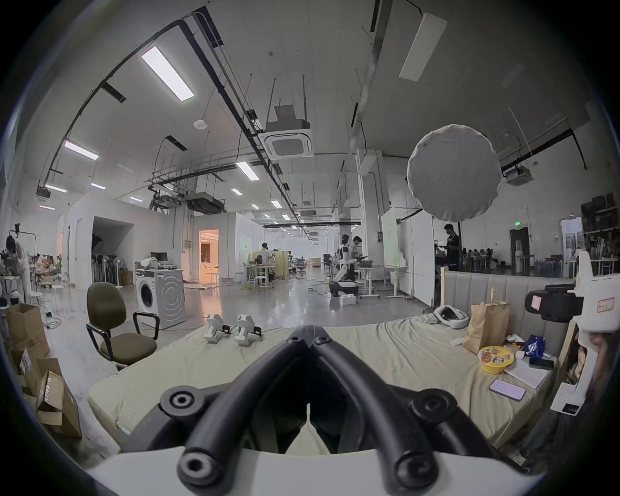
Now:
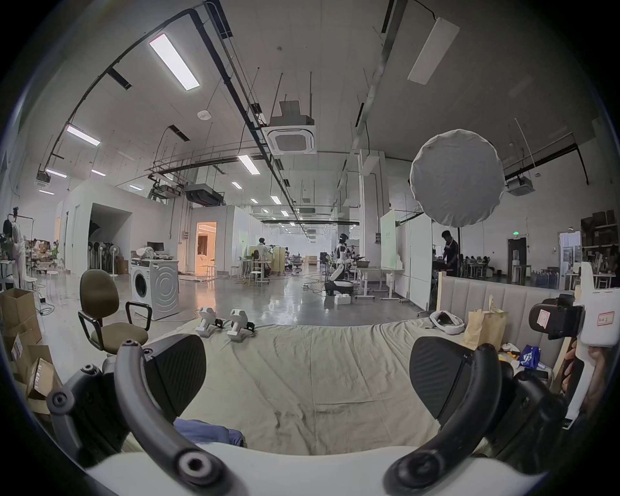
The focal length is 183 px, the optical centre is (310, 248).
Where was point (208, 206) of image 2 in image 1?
[209, 214]
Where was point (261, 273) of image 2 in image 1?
[265, 278]
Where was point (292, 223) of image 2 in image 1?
[293, 226]
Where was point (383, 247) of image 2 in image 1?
[385, 245]
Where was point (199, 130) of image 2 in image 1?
[196, 139]
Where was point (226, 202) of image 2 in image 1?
[227, 209]
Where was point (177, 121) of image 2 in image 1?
[174, 131]
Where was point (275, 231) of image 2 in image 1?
[278, 235]
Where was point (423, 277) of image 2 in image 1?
[426, 273]
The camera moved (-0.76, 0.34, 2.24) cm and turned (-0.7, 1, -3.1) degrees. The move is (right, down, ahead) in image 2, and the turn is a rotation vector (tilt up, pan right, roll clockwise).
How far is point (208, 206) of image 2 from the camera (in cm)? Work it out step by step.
Same point in image 1: (209, 214)
Lens distortion: too large to triangulate
Depth by eye ≈ 729.5 cm
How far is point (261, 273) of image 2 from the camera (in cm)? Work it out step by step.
Same point in image 1: (265, 278)
Lens distortion: small
Without the rotation = (265, 278) rotated by (0.7, -1, 3.1) degrees = (260, 273)
Shift in x = 260 - 261 = -1 px, too small to triangulate
Depth by eye ≈ 587.2 cm
